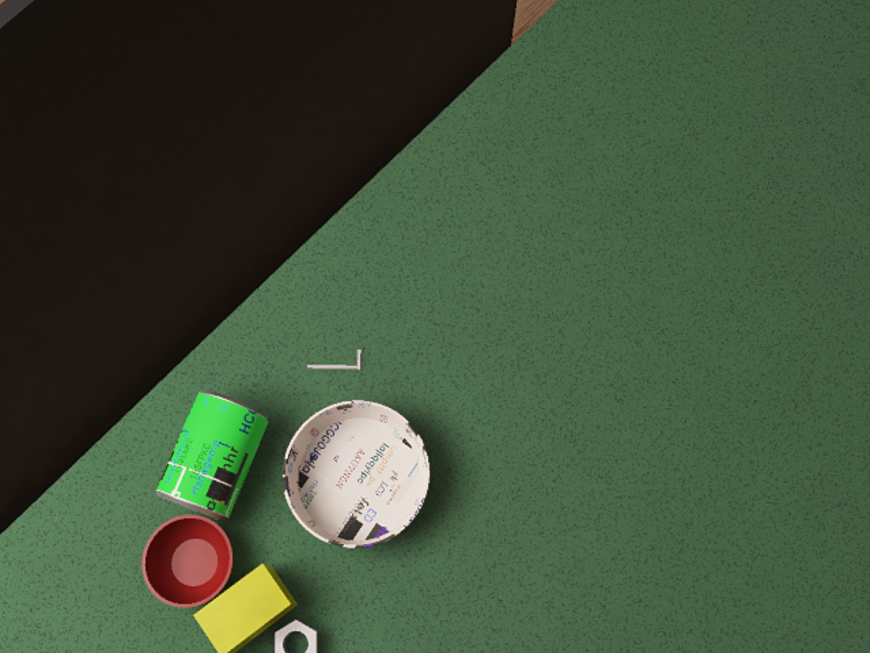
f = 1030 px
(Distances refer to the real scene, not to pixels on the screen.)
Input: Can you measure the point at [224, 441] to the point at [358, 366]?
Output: 16.3 cm
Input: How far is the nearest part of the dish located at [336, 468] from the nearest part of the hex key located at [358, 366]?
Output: 4.5 cm
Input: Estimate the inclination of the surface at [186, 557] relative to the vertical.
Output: 90°
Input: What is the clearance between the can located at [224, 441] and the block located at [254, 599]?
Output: 5.7 cm
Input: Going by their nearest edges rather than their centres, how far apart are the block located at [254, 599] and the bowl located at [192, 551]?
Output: 0.4 cm
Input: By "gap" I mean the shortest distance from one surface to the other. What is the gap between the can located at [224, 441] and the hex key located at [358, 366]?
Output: 6.8 cm
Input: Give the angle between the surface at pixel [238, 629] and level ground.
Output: 0°
